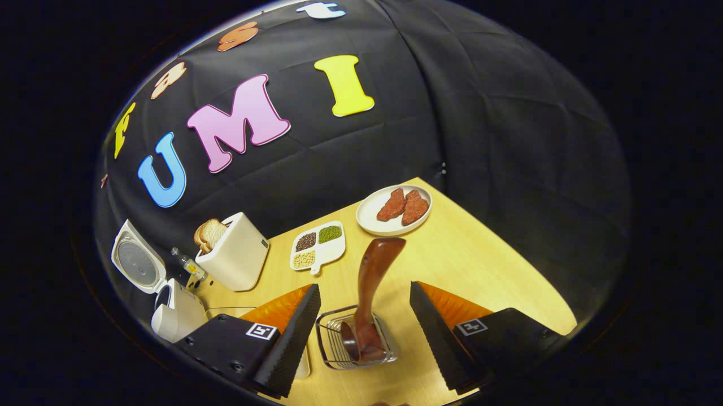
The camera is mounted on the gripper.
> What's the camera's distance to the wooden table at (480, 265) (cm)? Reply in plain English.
In camera coordinates, the wooden table at (480, 265) has a depth of 24.5 cm.
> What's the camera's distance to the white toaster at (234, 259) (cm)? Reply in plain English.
In camera coordinates, the white toaster at (234, 259) has a depth of 35.4 cm.
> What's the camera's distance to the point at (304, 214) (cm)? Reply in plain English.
In camera coordinates, the point at (304, 214) has a depth of 68.5 cm.
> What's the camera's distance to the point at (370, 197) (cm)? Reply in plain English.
In camera coordinates, the point at (370, 197) has a depth of 53.4 cm.
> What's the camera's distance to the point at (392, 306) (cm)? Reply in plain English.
In camera coordinates, the point at (392, 306) has a depth of 24.7 cm.
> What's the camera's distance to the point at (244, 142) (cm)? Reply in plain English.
In camera coordinates, the point at (244, 142) has a depth of 49.7 cm.
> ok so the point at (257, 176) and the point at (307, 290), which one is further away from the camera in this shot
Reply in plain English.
Between the point at (257, 176) and the point at (307, 290), the greater distance from the camera belongs to the point at (257, 176).
